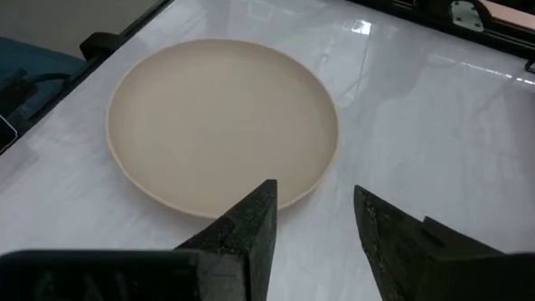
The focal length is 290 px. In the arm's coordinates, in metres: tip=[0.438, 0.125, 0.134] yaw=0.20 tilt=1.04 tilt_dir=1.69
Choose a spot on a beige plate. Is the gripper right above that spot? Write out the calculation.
Beige plate: pixel (222, 124)
Spot straight below the gripper: (274, 277)
Offset right in the picture ≈ -0.051 m
Offset up in the picture ≈ 0.129 m
Picture right, in the arm's axes = (cos(yaw), sin(yaw)) = (cos(0.20), sin(0.20)) = (0.980, 0.199)
Picture up, in the arm's axes = (-sin(yaw), cos(yaw)) = (-0.199, 0.980)
Move = offset right * picture right + offset up * picture up = -0.051 * (0.980, 0.199) + 0.129 * (-0.199, 0.980) = (-0.076, 0.116) m
Target = tip + move = (0.438, 0.125) + (-0.076, 0.116) = (0.362, 0.241) m
Length of the move = sqrt((-0.076)^2 + 0.116^2) = 0.139 m
Lined up (within 0.02 m)? 0.139 >= 0.02, so no
